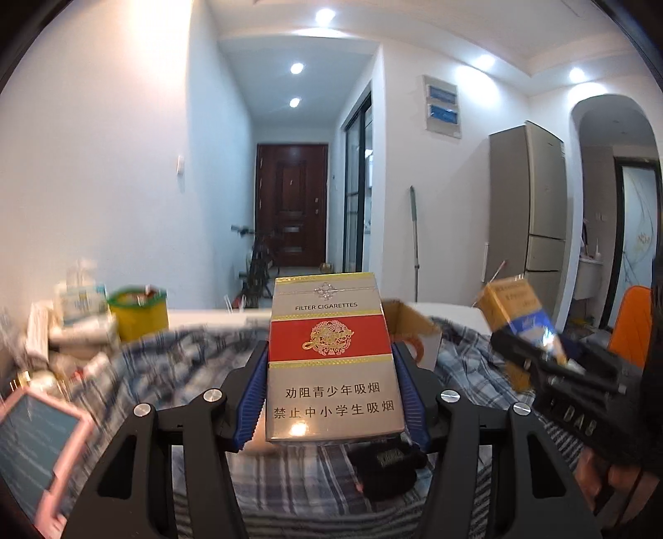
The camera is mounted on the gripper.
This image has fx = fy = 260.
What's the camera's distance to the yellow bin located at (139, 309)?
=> Depth: 38.9 cm.
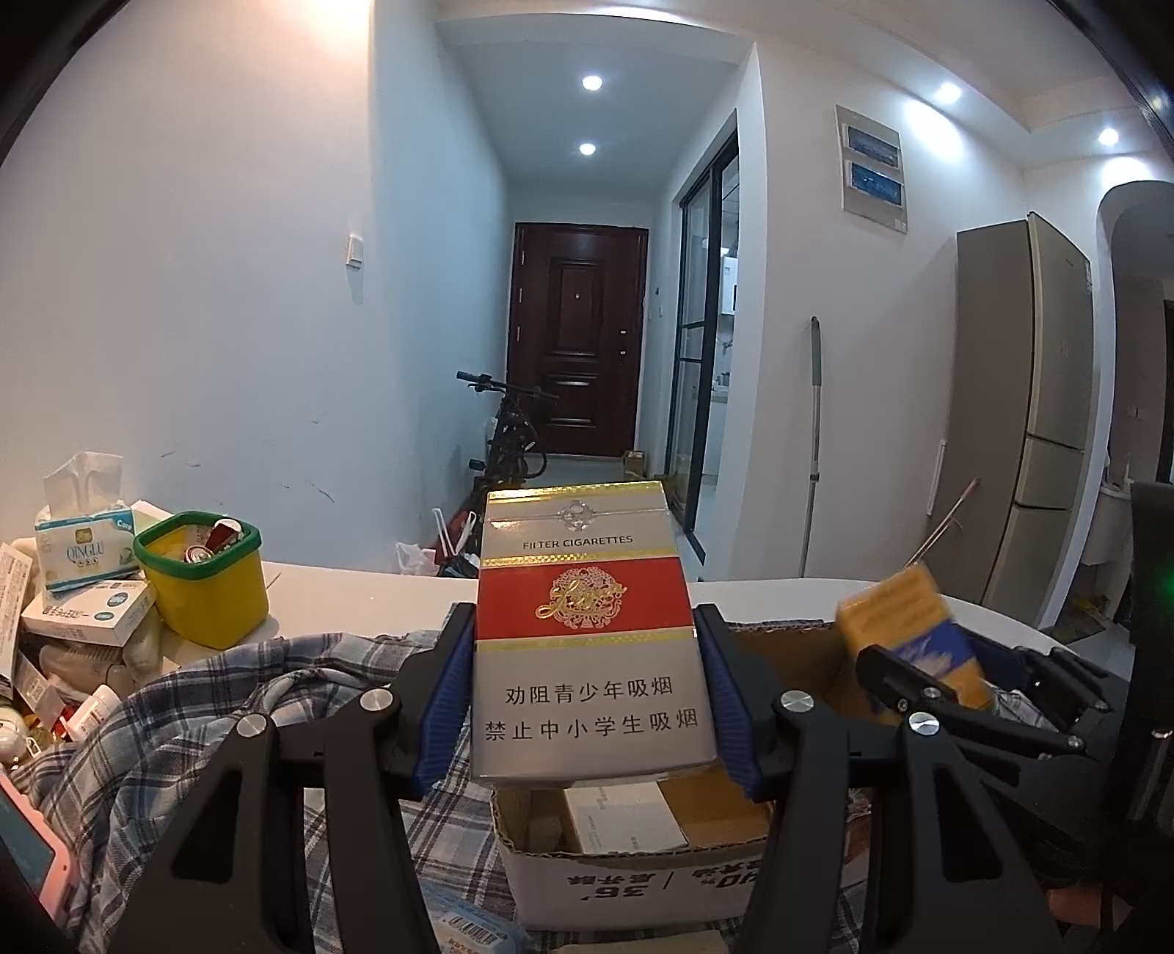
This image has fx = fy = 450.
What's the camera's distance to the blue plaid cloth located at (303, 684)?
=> Depth: 23.8 cm.
